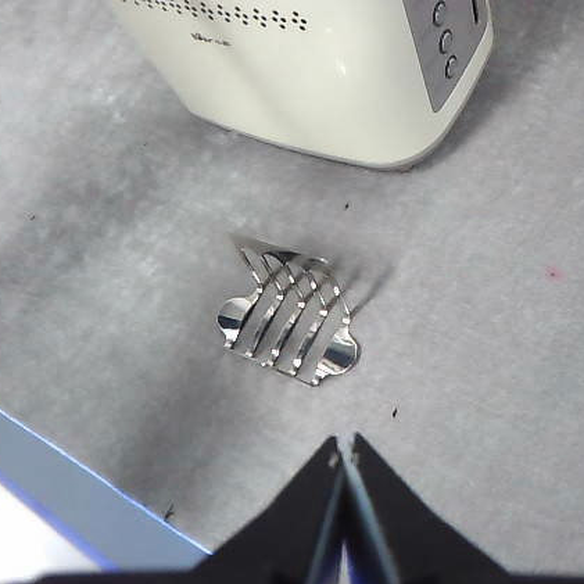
- Check whether the end effector's approach axis comes within 4 cm of the rack near x=292, y=312.
= no
- Give the along-axis distance from the fingertip plane to the rack near x=292, y=312. I need it in centimetres.
= 31.2
